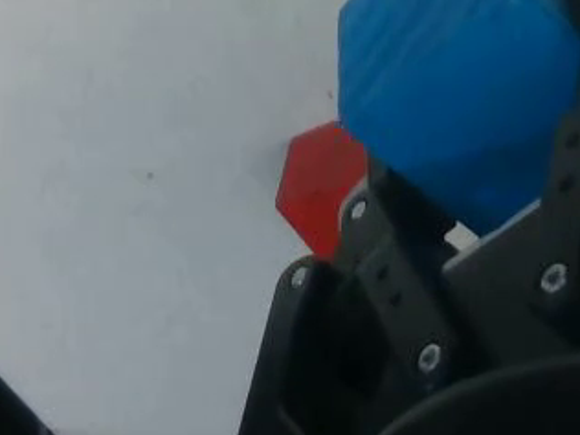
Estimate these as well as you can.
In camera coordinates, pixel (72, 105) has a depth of 0.559 m.
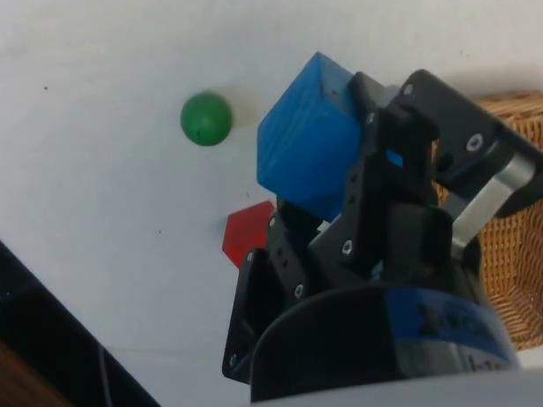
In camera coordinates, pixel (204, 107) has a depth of 0.433 m.
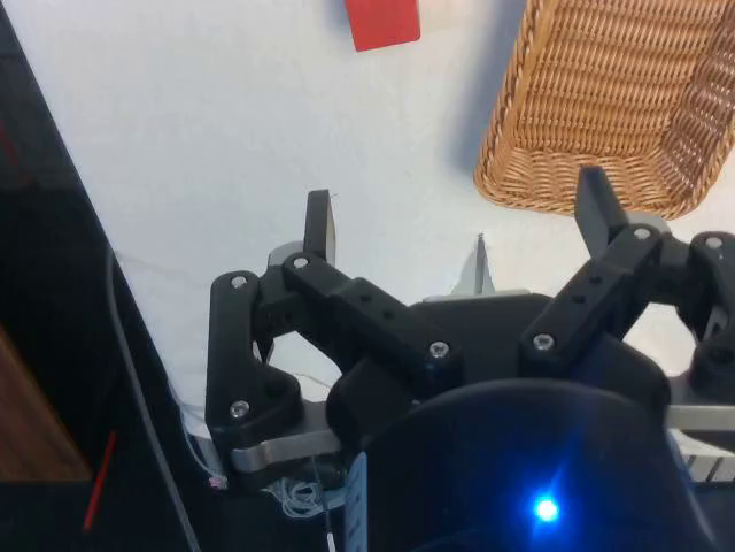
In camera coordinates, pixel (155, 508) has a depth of 1.130 m.
